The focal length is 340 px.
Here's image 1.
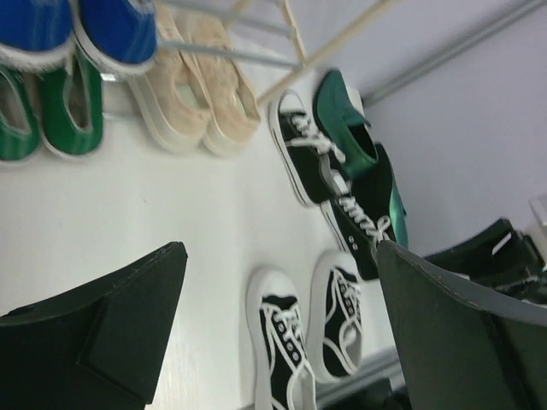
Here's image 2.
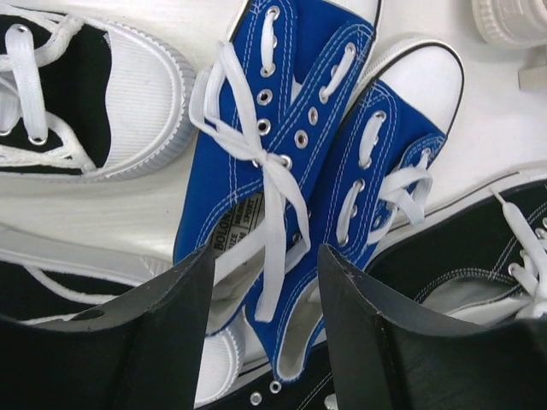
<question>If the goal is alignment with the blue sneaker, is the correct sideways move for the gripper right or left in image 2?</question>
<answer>right</answer>
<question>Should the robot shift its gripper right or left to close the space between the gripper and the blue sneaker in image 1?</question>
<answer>left</answer>
